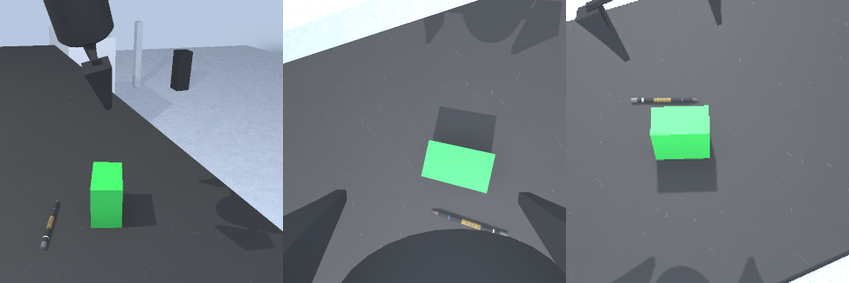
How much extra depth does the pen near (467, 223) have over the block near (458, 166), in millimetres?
56 millimeters

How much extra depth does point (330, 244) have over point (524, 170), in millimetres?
64 millimeters

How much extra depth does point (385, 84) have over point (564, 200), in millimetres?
62 millimeters

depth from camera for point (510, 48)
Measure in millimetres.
339 millimeters

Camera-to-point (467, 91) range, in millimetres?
350 millimeters

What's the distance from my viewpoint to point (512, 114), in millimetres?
335 millimeters

